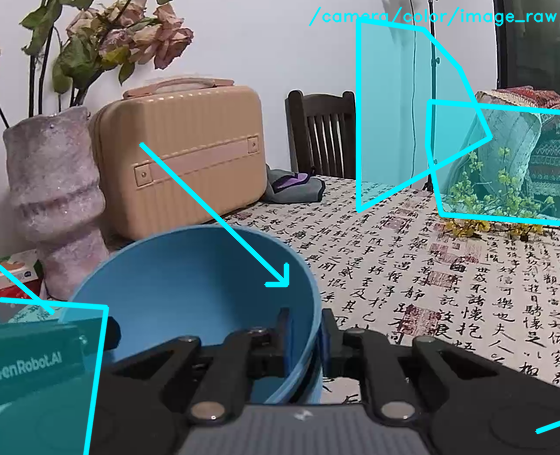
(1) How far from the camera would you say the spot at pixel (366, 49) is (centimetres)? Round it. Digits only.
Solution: 136
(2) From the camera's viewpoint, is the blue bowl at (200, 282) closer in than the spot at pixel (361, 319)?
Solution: yes
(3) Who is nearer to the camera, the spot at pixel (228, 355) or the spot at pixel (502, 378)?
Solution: spot at pixel (502, 378)
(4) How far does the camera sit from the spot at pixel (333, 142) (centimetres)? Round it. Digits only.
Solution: 117
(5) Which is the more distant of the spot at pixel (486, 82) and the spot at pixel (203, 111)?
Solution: spot at pixel (486, 82)
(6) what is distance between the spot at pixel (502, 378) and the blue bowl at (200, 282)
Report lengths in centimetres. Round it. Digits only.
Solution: 19
